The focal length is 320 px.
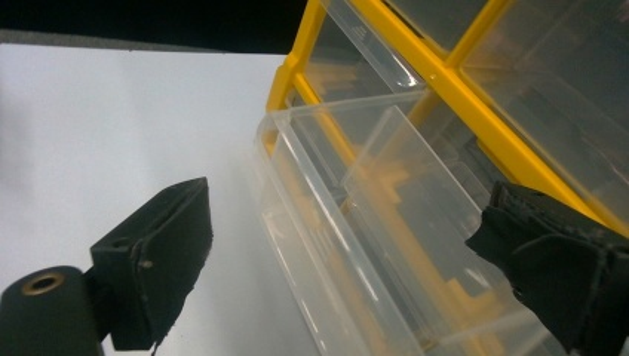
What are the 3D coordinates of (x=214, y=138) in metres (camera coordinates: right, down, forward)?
(-0.114, -0.046, 0.371)

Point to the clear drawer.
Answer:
(356, 223)

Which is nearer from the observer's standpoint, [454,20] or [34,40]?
[454,20]

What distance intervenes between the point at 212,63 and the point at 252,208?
9.50 inches

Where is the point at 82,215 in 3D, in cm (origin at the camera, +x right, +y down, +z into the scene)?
(-19.6, 3.2, 27.1)

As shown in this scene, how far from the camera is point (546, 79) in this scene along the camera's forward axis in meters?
0.14

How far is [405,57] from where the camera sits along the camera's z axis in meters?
0.19

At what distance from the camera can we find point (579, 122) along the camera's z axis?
13.7 cm

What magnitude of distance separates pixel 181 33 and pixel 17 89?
0.20m

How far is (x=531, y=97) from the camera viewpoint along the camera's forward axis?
150mm

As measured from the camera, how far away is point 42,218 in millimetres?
259

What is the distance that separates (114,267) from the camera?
6.2 centimetres

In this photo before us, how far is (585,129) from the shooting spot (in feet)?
0.45

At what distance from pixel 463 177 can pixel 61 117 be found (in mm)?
369

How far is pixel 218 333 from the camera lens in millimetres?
253

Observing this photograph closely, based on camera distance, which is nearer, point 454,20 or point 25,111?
point 454,20

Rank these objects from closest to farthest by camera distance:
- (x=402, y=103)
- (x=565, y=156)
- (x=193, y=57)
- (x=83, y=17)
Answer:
(x=565, y=156) → (x=402, y=103) → (x=83, y=17) → (x=193, y=57)

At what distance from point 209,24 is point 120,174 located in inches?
10.39
